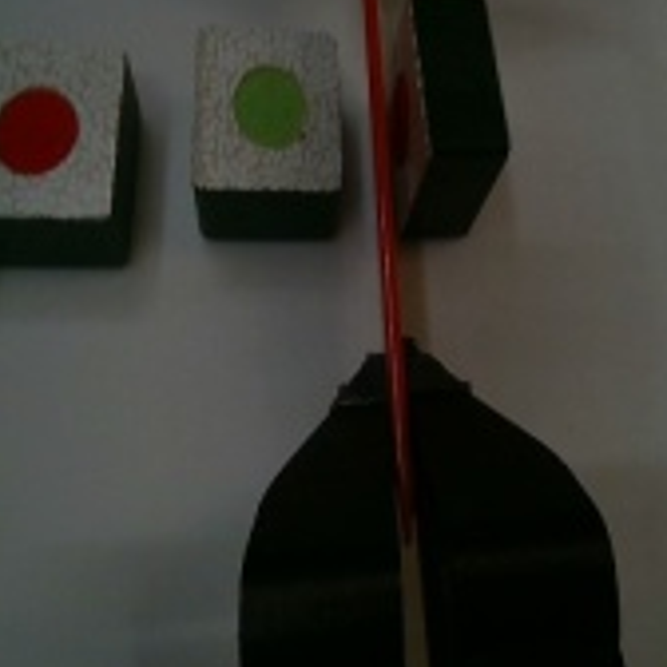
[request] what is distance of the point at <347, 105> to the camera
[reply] The distance between the lens and the point at <347, 105> is 0.17 m.
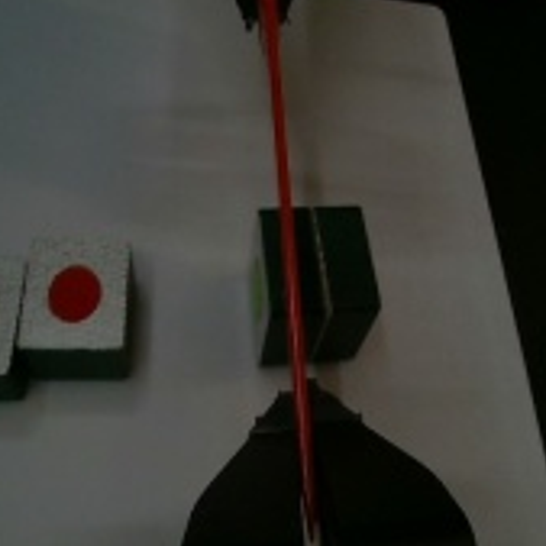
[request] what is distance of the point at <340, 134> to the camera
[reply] The distance between the lens and the point at <340, 134> is 0.24 m.
